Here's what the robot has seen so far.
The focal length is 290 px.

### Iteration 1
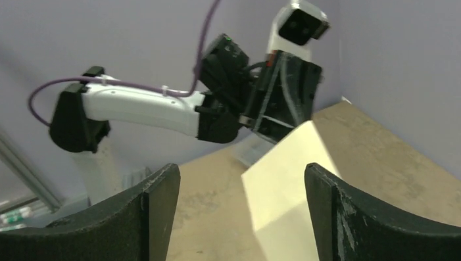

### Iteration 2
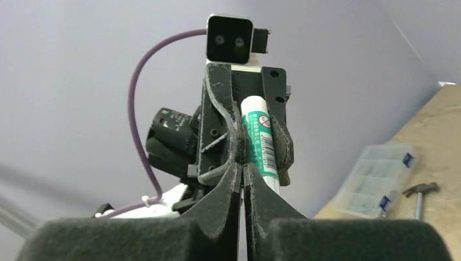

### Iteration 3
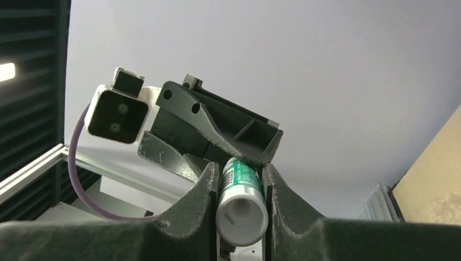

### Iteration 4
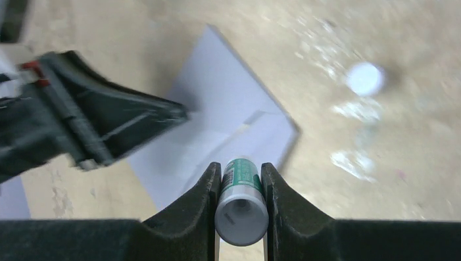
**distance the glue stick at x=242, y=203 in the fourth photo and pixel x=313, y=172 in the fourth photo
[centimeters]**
That's roughly 13.6 cm.

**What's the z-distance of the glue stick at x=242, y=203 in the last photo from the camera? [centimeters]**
Looks like 10.5 cm.

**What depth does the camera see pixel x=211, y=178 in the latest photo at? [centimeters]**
Pixel x=211, y=178 in the latest photo sits about 12.7 cm away.

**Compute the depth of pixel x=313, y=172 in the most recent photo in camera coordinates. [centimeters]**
The camera is 22.5 cm from pixel x=313, y=172 in the most recent photo.

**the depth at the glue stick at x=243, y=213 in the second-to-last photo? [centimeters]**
About 10.6 cm from the camera.

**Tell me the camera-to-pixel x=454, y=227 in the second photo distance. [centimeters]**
I'd estimate 46.4 cm.

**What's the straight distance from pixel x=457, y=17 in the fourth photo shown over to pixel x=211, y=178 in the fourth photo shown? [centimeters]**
That's roughly 16.3 cm.

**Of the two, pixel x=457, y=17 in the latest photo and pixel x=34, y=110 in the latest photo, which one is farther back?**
Pixel x=34, y=110 in the latest photo sits farther back.

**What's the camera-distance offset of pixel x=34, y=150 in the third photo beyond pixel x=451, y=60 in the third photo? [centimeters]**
That's about 216.6 cm.

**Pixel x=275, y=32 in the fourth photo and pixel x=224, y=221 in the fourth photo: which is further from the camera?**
The farther one is pixel x=275, y=32 in the fourth photo.

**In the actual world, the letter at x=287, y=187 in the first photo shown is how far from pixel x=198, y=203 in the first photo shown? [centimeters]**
About 57.2 cm apart.

